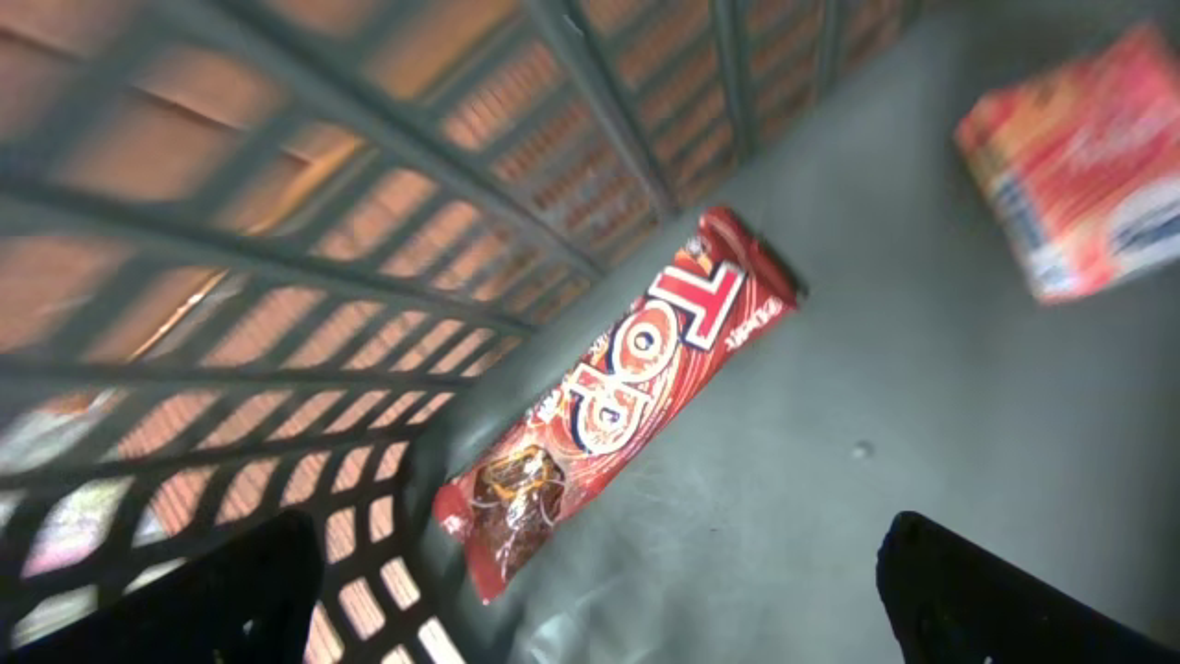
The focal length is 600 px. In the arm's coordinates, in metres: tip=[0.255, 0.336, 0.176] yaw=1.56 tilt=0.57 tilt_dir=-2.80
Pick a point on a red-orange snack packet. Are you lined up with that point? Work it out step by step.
Red-orange snack packet: pixel (719, 296)
Going straight down, the gripper lands at: (673, 443)
Gap right in the picture ~ 0.018 m
Gap up in the picture ~ 0.057 m
Picture right, in the arm's axes = (cos(yaw), sin(yaw)) = (cos(1.56), sin(1.56)) = (0.011, 1.000)
Picture up, in the arm's axes = (-sin(yaw), cos(yaw)) = (-1.000, 0.011)
Move = gap right * picture right + gap up * picture up = 0.018 * (0.011, 1.000) + 0.057 * (-1.000, 0.011) = (-0.057, 0.019) m
Target = tip + move = (0.255, 0.336) + (-0.057, 0.019) = (0.198, 0.355) m
Length of the move = sqrt((-0.057)**2 + 0.019**2) = 0.060 m
Lined up (within 0.02 m)? 0.060 >= 0.02, so no
